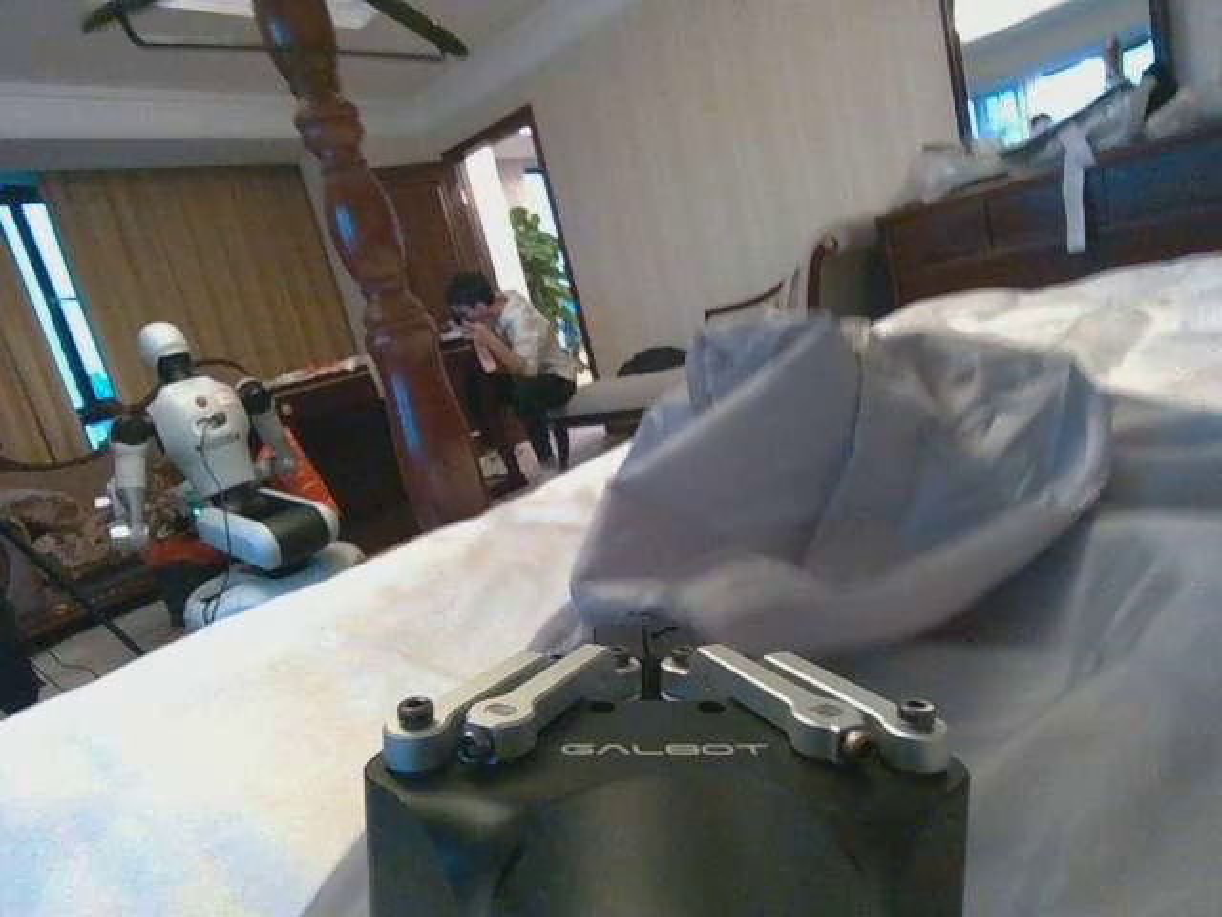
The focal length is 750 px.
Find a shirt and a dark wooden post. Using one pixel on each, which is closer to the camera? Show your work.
Shirt: at (527, 333), depth ≈ 385.1 cm
Dark wooden post: at (440, 469), depth ≈ 92.7 cm
Depths: 92.7 < 385.1
Answer: dark wooden post
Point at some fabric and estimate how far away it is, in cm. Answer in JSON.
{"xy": [214, 253], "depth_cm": 484.0}
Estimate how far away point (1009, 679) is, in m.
0.221
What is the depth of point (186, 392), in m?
2.460
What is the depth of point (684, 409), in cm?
37.3
